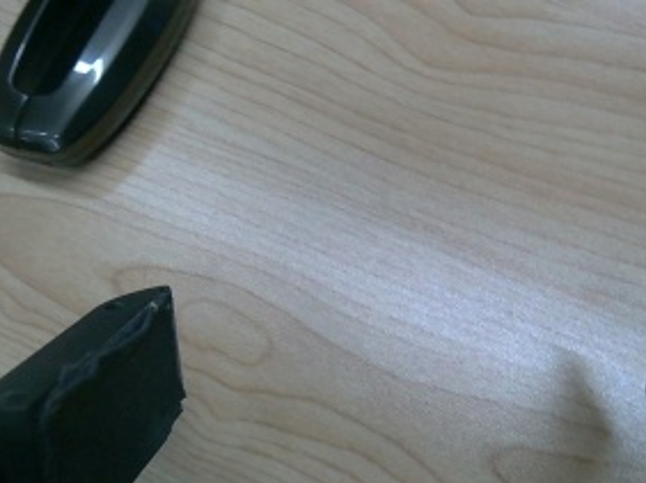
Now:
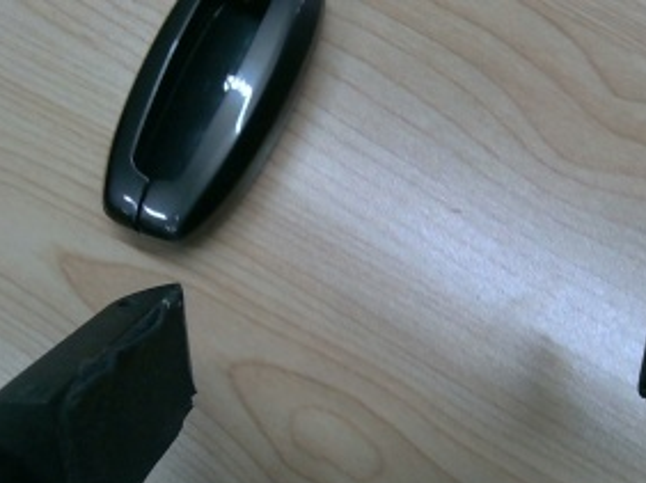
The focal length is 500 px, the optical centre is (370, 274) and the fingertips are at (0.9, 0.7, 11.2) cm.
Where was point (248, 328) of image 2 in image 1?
[135, 236]
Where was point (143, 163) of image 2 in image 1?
[20, 83]
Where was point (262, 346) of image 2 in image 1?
[148, 250]
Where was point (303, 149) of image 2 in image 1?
[188, 81]
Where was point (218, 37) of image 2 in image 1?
out of view
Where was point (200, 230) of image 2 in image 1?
[83, 147]
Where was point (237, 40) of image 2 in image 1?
out of view
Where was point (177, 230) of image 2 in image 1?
[58, 145]
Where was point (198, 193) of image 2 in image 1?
[76, 106]
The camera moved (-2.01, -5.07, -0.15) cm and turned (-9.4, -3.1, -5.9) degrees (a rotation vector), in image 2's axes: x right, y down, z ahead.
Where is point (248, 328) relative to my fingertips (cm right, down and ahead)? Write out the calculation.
Same point in image 1: (135, 236)
Lens distortion: small
Without the rotation = (135, 236) rotated by (9.4, 3.1, 5.9) degrees = (170, 131)
Disparity in y = 131 - 328 = -197 px
Pixels from centre = 131 - 274 = -143 px
Depth = (focal length * move down - pixels from centre * move ahead) / disparity = (500 * (-5.07) - (-143) * (-0.15)) / (-197) = (-2535 - 21.45) / (-197) = -2556.45 / (-197) = 13.0 cm
Right of the camera = (x - centre x) * depth / focal length = (248 - 370) * 13.0 / 500 = -3.2 cm
Down from the camera = (y - centre y) * depth / focal length = (328 - 274) * 13.0 / 500 = 1.4 cm
From the fingertips = (right, down, depth) - fingertips = (-3.2, 1.4, 13.0) - (0.9, 0.7, 11.2) = (-4.1, 0.7, 1.8) cm
Would the fingertips close on that exact spot? maybe
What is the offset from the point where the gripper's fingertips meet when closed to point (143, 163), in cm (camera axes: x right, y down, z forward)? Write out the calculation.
Same point in image 1: (20, 83)
Lens distortion: small
Without the rotation = (20, 83) rotated by (9.4, 3.1, 5.9) degrees = (58, -46)
Disparity in y = -46 - 163 = -209 px
Pixels from centre = -46 - 274 = -320 px
Depth = (focal length * move down - pixels from centre * move ahead) / disparity = (500 * (-5.07) - (-320) * (-0.15)) / (-209) = (-2535 - 48) / (-209) = -2583 / (-209) = 12.4 cm
Right of the camera = (x - centre x) * depth / focal length = (143 - 370) * 12.4 / 500 = -5.6 cm
Down from the camera = (y - centre y) * depth / focal length = (163 - 274) * 12.4 / 500 = -2.8 cm
From the fingertips = (right, down, depth) - fingertips = (-5.6, -2.8, 12.4) - (0.9, 0.7, 11.2) = (-6.5, -3.5, 1.2) cm
Would the fingertips close on that exact spot? no
